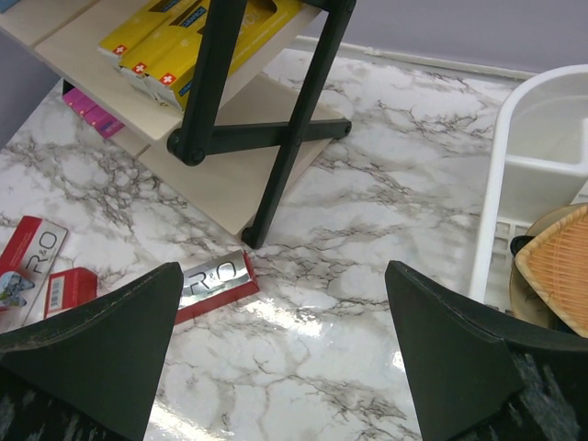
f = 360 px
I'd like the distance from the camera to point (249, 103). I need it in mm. Close to 584 mm.
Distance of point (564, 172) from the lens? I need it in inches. Point (564, 172) sits about 14.3 in away.
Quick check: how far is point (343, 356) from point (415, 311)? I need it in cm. Roughly 33.8 cm.
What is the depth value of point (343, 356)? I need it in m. That's 0.425 m.
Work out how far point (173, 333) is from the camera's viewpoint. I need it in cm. 47.1 cm.
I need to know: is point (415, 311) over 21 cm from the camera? Nope.
